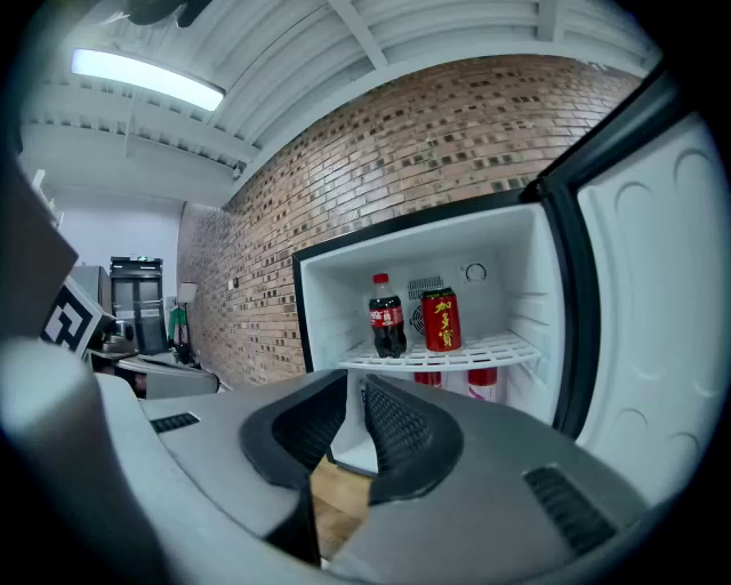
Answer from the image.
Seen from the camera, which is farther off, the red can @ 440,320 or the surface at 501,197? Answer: The red can @ 440,320.
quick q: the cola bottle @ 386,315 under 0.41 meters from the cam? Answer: Yes.
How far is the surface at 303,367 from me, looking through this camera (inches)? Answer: 41.3 inches.
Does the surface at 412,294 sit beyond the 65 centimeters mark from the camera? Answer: No.
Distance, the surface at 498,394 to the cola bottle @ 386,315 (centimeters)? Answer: 31.6 centimeters.
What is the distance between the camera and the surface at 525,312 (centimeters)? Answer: 22.0 centimeters.
